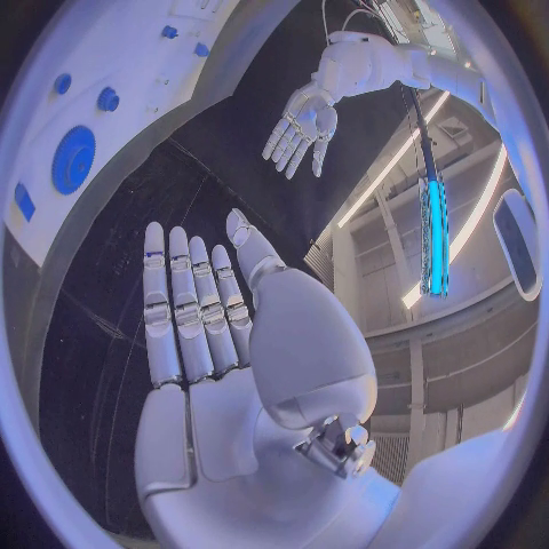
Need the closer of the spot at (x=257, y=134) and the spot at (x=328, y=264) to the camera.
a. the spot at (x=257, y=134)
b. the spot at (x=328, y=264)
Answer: a
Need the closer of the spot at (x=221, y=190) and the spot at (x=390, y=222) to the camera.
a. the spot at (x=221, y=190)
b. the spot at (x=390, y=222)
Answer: a
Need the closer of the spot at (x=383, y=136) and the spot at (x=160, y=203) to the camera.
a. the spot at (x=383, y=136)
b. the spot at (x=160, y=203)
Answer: b
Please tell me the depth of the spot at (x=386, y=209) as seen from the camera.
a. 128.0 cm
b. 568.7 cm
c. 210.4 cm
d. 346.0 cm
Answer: c
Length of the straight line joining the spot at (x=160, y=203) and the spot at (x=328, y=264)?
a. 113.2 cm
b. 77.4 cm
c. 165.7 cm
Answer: c
